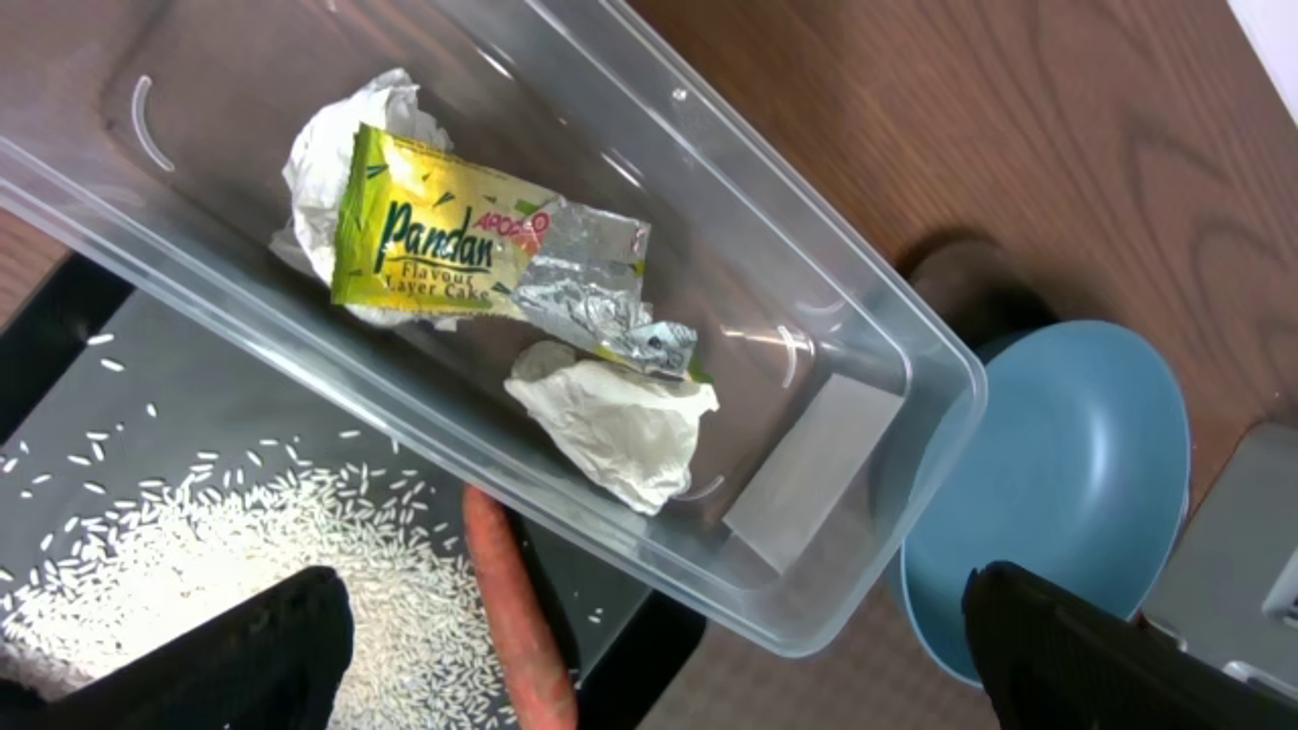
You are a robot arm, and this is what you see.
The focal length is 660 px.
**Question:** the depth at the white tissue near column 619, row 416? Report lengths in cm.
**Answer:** Roughly 26.3 cm.

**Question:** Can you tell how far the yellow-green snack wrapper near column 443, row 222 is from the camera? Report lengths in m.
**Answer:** The depth is 0.223 m.

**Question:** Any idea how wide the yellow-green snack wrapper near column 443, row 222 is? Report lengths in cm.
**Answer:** Just about 6.6 cm.

